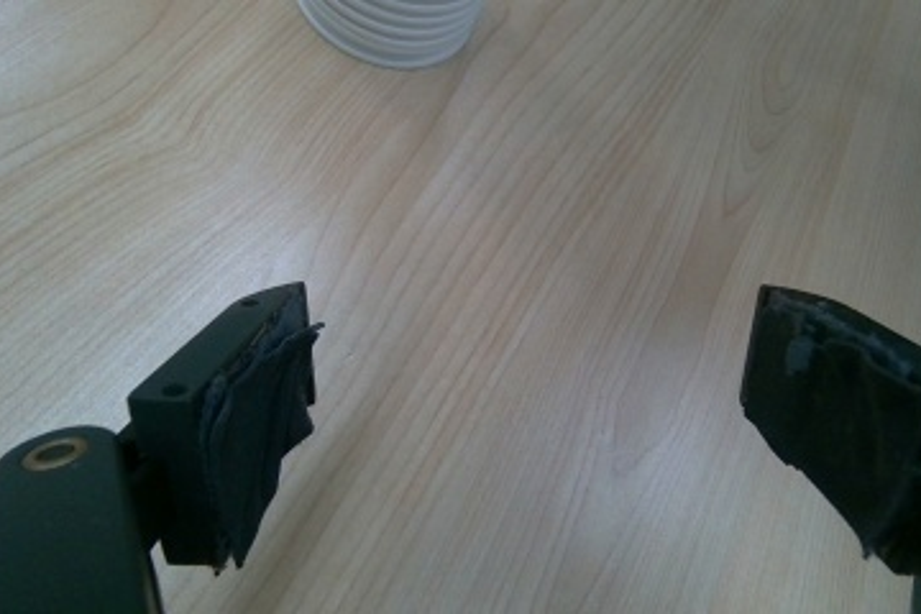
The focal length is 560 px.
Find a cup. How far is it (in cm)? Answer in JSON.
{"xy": [395, 31], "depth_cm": 19.4}
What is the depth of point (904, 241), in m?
0.275
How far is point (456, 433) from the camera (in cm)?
17.2
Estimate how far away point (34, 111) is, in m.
0.164
